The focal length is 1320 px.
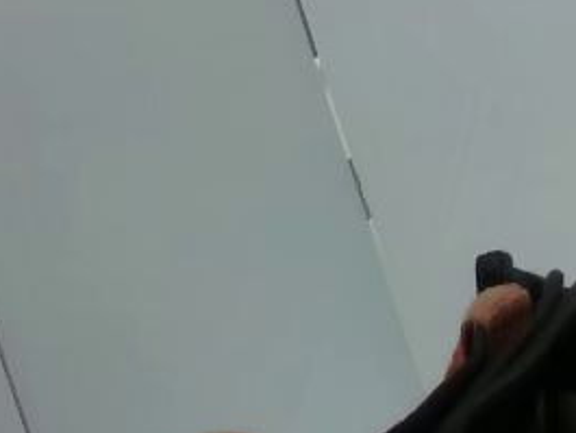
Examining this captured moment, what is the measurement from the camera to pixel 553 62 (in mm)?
916

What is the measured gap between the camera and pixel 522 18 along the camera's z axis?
91.8cm

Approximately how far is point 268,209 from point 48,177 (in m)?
0.220

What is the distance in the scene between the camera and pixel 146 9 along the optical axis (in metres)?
0.805

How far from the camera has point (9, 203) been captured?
0.654 m

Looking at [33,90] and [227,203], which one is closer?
[33,90]

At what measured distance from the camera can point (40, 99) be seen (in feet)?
2.282

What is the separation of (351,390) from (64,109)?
1.031 feet

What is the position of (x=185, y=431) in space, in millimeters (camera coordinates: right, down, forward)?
(-57, 121, 741)

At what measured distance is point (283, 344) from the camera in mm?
853

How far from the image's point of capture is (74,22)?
738 millimetres

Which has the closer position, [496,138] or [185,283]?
[185,283]

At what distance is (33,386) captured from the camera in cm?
63.7

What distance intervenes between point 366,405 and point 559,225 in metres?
0.180

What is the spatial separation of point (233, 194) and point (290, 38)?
0.539 ft

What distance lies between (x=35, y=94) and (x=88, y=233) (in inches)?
3.14

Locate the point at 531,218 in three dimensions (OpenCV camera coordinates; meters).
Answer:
(0.165, 0.001, 0.945)

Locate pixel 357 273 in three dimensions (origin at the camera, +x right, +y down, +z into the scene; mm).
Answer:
(49, 40, 961)

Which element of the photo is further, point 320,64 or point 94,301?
point 320,64

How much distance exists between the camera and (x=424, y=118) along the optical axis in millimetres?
961

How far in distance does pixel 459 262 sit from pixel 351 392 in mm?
131
